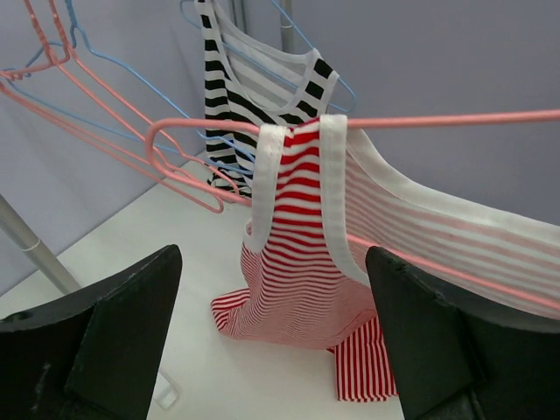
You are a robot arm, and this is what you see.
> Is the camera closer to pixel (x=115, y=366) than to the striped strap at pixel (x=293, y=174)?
Yes
